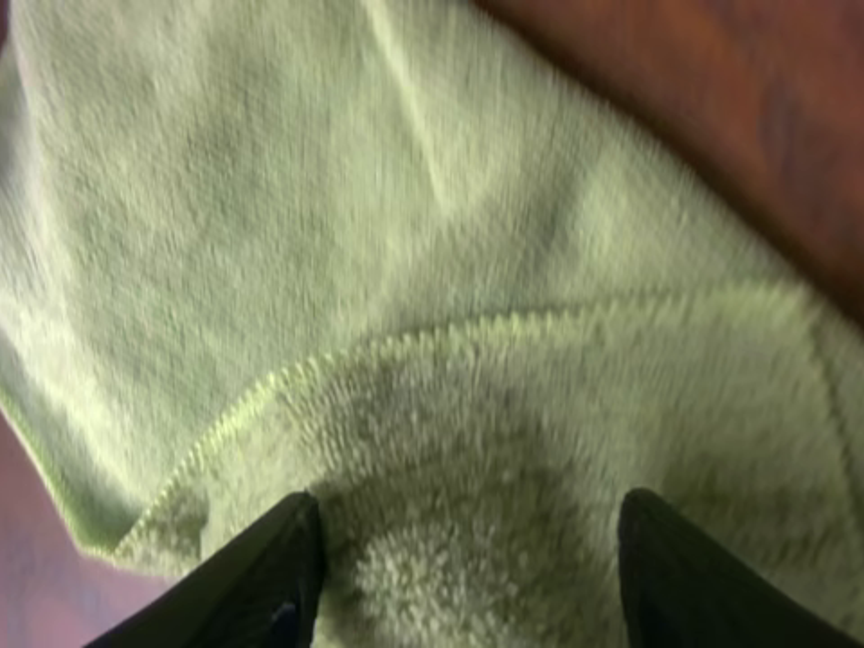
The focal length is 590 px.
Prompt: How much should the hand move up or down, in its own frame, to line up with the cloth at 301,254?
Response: Shift 3.3 cm up.

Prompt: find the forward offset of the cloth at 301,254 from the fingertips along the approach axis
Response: 4.6 cm from the fingertips.

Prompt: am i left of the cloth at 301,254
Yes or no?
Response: No

